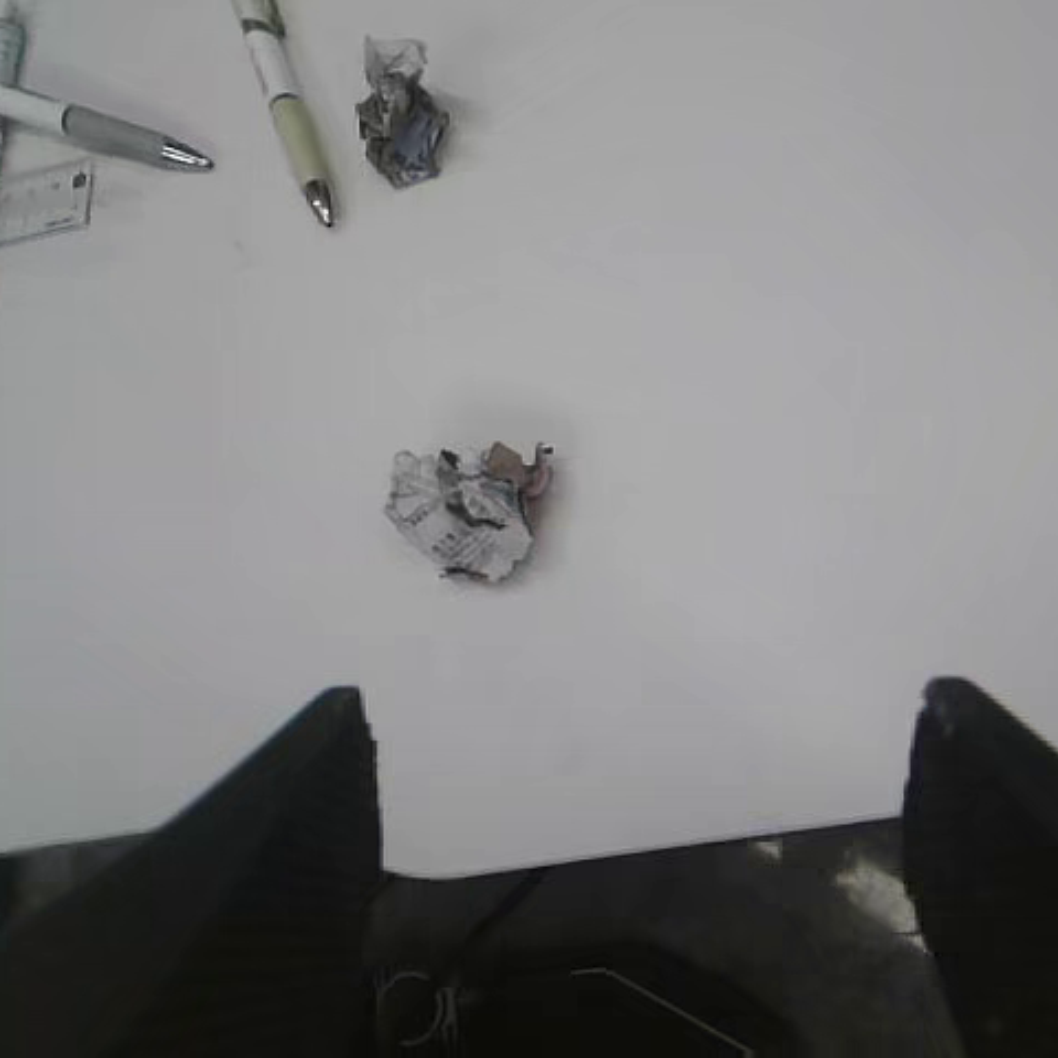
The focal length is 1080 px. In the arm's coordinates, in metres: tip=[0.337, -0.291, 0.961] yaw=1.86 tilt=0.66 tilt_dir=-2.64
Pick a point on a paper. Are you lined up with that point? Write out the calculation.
Paper: at (461, 505)
Where the gripper would land, going straight down: (732, 719)
Offset right in the image ≈ -0.076 m
Offset up in the image ≈ 0.061 m
Image right, in the arm's axes = (cos(yaw), sin(yaw)) = (cos(1.86), sin(1.86)) = (-0.285, 0.958)
Image up, in the arm's axes = (-sin(yaw), cos(yaw)) = (-0.958, -0.285)
Move = offset right × image right + offset up × image up = -0.076 × (-0.285, 0.958) + 0.061 × (-0.958, -0.285) = (-0.037, -0.090) m
New position = tip + move = (0.337, -0.291) + (-0.037, -0.090) = (0.300, -0.381) m
Distance to move = √((-0.037)² + (-0.090)²) = 0.097 m
Lined up (within 0.02 m)? 0.097 ≥ 0.02, so no
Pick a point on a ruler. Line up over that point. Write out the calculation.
Ruler: at (36, 203)
Where the gripper would land, going straight down: (732, 719)
Offset right in the image ≈ -0.243 m
Offset up in the image ≈ 0.183 m
Image right, in the arm's axes = (cos(yaw), sin(yaw)) = (cos(1.86), sin(1.86)) = (-0.285, 0.958)
Image up, in the arm's axes = (-sin(yaw), cos(yaw)) = (-0.958, -0.285)
Move = offset right × image right + offset up × image up = -0.243 × (-0.285, 0.958) + 0.183 × (-0.958, -0.285) = (-0.106, -0.285) m
New position = tip + move = (0.337, -0.291) + (-0.106, -0.285) = (0.231, -0.576) m
Distance to move = √((-0.106)² + (-0.285)²) = 0.304 m
Lined up before the move (within 0.02 m)? 0.304 ≥ 0.02, so no
